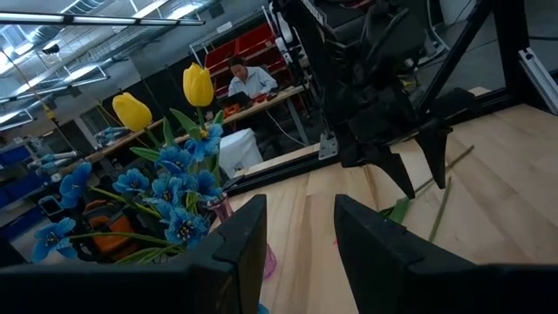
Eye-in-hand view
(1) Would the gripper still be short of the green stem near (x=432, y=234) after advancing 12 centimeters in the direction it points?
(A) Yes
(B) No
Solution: A
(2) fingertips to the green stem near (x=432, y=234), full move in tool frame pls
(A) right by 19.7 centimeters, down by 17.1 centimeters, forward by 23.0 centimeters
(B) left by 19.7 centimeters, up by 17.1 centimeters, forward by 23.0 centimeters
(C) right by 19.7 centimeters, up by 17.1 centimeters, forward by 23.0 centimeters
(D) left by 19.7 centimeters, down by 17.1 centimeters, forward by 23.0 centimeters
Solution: A
